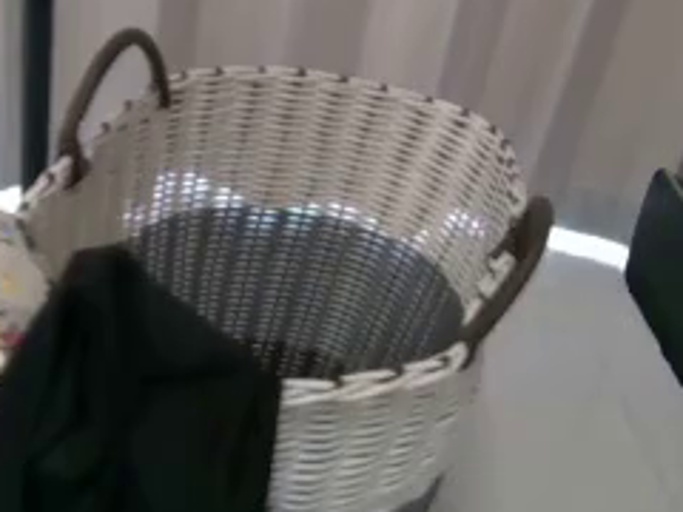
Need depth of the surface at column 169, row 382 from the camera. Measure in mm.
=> roughly 466 mm
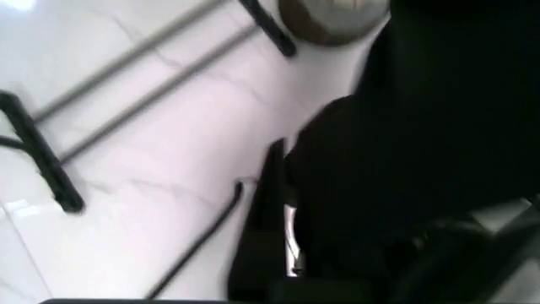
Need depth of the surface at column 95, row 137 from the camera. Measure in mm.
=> roughly 748 mm
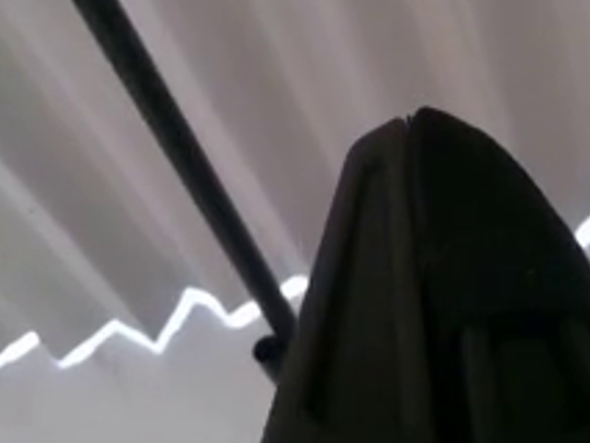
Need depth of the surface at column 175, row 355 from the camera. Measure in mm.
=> roughly 1663 mm
